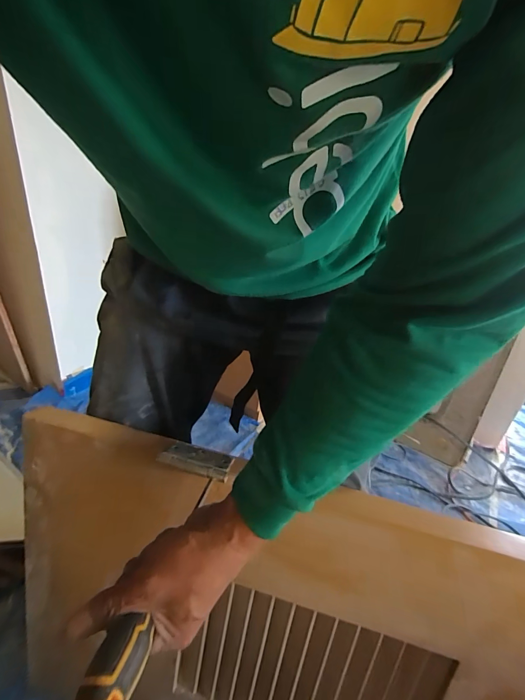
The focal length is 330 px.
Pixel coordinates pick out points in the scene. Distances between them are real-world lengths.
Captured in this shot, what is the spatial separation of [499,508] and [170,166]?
1500 mm

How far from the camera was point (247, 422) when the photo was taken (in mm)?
1391

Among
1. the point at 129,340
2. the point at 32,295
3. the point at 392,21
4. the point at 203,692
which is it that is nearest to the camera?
the point at 392,21

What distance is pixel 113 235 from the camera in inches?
47.61

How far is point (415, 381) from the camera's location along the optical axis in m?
0.229

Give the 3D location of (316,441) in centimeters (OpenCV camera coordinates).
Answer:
(4.2, 6.9, 25.4)

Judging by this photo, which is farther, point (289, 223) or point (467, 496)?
point (467, 496)

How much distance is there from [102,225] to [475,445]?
5.657 ft

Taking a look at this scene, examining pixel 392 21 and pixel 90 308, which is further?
pixel 90 308

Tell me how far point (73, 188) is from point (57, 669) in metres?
1.228

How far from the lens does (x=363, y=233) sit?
40.6cm

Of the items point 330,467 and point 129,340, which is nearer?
point 330,467

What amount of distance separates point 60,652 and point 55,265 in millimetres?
1032

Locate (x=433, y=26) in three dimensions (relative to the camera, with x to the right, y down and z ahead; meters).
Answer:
(0.064, -0.120, 0.124)

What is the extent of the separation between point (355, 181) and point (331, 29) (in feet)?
0.560

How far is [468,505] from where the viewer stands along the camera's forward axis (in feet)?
3.874

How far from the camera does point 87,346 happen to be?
51.08 inches

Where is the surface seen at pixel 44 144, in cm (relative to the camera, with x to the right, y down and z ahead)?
(-64.7, -61.2, 99.1)

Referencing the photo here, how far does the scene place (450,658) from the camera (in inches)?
16.64

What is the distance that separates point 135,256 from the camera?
0.465 m

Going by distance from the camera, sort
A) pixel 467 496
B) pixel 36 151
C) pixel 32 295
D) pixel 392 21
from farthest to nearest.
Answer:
pixel 32 295 → pixel 467 496 → pixel 36 151 → pixel 392 21

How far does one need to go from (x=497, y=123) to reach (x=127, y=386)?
1.603ft

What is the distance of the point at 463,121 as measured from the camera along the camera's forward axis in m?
0.161
